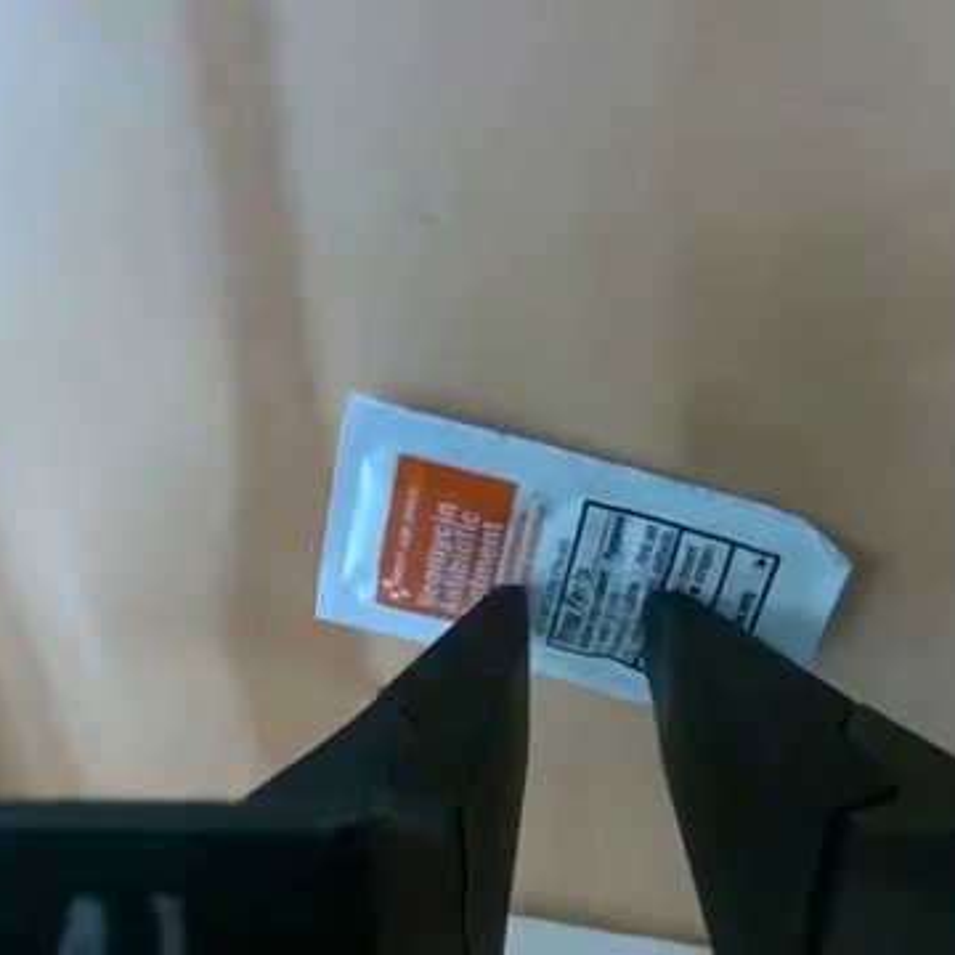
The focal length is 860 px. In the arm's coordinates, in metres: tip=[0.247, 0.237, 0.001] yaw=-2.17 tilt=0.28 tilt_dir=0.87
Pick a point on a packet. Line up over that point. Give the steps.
Packet: at (574, 555)
Spot straight below the gripper: (610, 635)
Offset right in the image ≈ -0.003 m
Offset up in the image ≈ 0.014 m
Image right, in the arm's axes = (cos(yaw), sin(yaw)) = (cos(-2.17), sin(-2.17)) = (-0.564, -0.826)
Image up, in the arm's axes = (-sin(yaw), cos(yaw)) = (0.826, -0.564)
Move = offset right × image right + offset up × image up = -0.003 × (-0.564, -0.826) + 0.014 × (0.826, -0.564) = (0.013, -0.005) m
Goal = tip + move = (0.247, 0.237) + (0.013, -0.005) = (0.260, 0.232) m
Distance to move = √(0.013² + (-0.005)²) = 0.014 m
Lined up before the move (within 0.02 m)? 0.014 < 0.02, so yes
